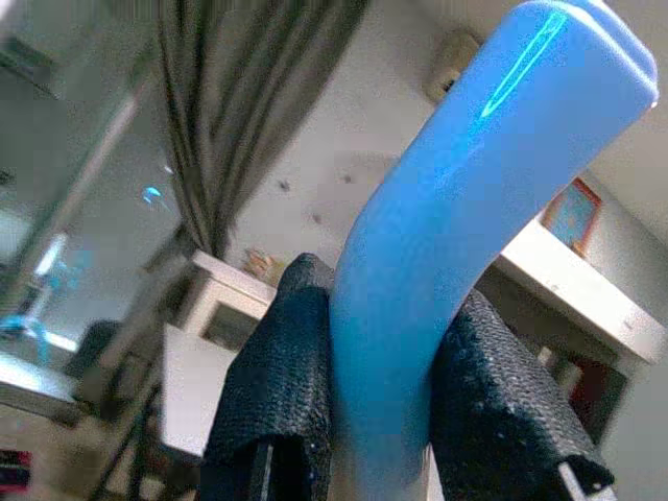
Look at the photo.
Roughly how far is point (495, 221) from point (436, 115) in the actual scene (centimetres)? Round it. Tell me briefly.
Straight line: 2 centimetres.

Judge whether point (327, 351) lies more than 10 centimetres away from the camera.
Nope.

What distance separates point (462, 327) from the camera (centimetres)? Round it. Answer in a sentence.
That's 7 centimetres.

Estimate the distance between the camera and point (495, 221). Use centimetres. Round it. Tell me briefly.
Approximately 6 centimetres.

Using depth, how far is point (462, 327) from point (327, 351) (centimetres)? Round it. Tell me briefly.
2 centimetres or so.

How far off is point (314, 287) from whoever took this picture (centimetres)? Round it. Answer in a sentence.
It's about 8 centimetres away.

